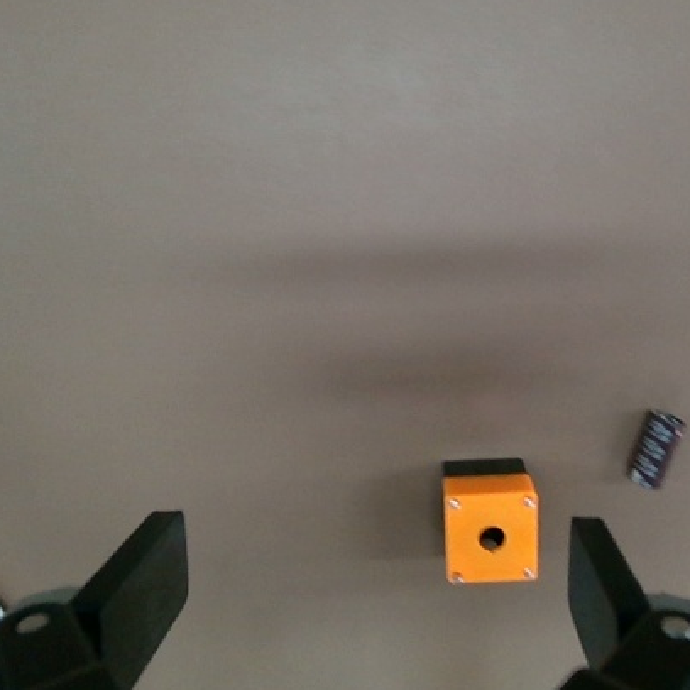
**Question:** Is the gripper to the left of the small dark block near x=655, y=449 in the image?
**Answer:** Yes.

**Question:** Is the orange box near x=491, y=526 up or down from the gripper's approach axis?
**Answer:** Down.

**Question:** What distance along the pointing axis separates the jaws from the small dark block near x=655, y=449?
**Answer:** Approximately 37.2 cm.

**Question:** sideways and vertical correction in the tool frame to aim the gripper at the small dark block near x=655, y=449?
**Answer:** Right 20.6 cm; down 11.3 cm.

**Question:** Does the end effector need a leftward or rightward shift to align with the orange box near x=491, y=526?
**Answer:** Right.

